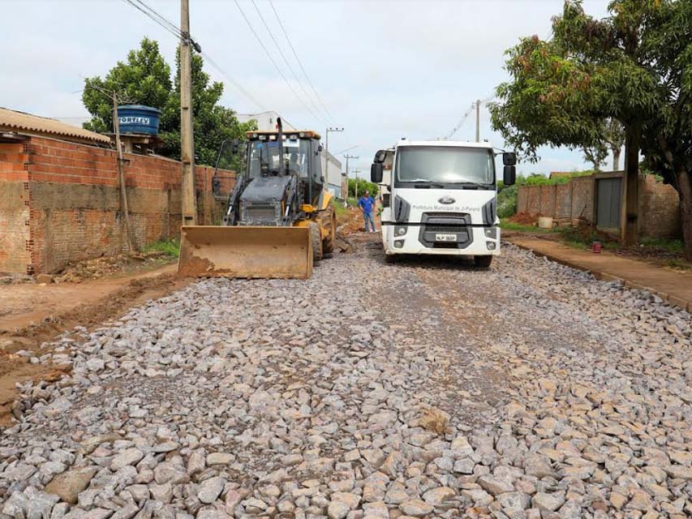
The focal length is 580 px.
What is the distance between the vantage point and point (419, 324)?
663 cm

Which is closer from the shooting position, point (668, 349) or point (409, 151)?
point (668, 349)

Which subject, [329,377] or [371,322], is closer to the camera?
[329,377]

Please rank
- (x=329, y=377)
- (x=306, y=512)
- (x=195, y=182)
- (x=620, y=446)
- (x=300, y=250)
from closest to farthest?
(x=306, y=512), (x=620, y=446), (x=329, y=377), (x=300, y=250), (x=195, y=182)

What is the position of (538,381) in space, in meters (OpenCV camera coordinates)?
(1.59, 1.01, 4.80)

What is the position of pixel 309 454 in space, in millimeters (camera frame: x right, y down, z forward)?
(-222, 1185, 3509)

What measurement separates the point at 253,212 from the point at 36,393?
22.9 ft

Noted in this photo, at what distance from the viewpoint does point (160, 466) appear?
3.30 meters

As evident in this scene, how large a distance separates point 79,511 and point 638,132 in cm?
1411

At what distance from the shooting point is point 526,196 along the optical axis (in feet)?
100

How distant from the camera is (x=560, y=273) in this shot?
37.7 feet

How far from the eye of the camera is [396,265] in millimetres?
11933

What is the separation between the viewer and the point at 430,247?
37.2ft

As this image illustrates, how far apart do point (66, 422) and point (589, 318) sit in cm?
609

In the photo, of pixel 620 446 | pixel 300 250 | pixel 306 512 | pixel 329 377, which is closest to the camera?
pixel 306 512

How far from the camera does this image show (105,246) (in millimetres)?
12193

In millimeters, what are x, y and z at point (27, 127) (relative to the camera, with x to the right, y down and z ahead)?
(-7215, -2983, 13053)

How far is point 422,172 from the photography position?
37.7ft

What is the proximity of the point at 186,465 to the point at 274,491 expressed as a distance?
617mm

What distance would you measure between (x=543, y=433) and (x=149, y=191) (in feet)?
41.1

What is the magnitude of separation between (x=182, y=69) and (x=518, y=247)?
10351mm

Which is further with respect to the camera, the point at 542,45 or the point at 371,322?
the point at 542,45

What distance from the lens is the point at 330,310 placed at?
23.5ft
